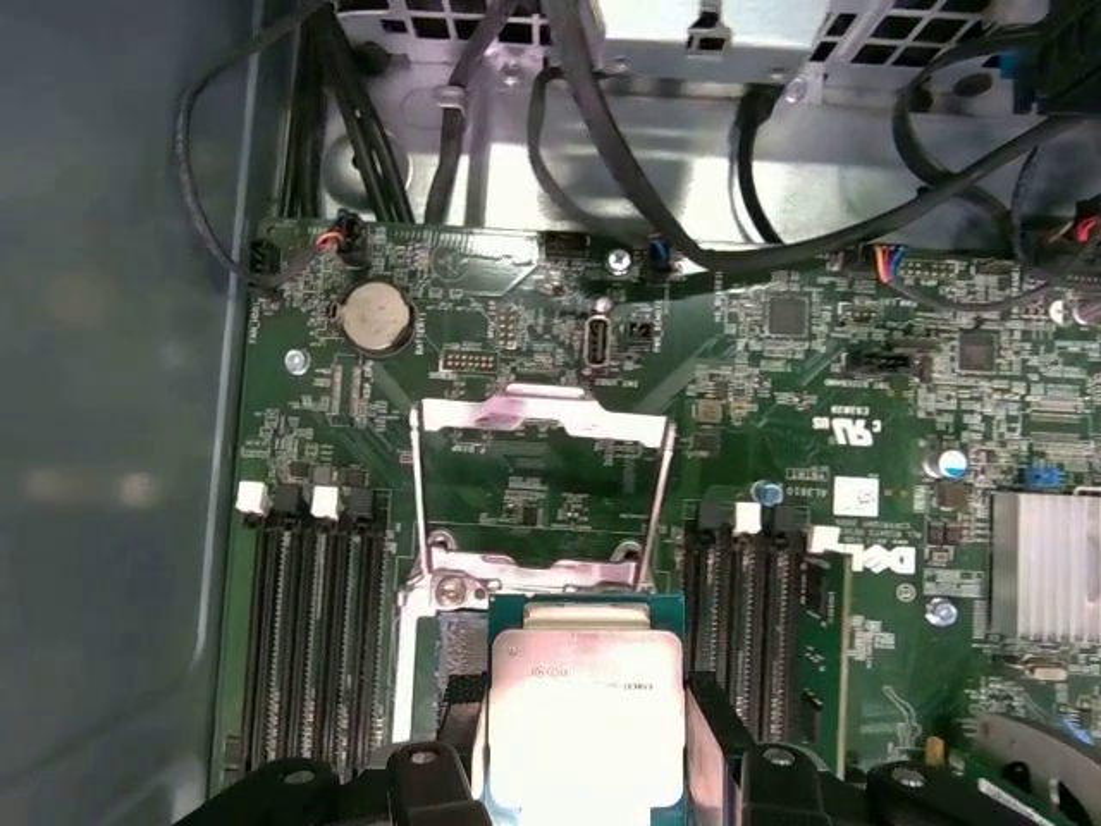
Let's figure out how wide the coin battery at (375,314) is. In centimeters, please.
2.3
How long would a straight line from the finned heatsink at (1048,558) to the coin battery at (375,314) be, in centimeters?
20.3
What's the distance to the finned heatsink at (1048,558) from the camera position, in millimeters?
189
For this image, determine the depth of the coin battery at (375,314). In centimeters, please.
19.9
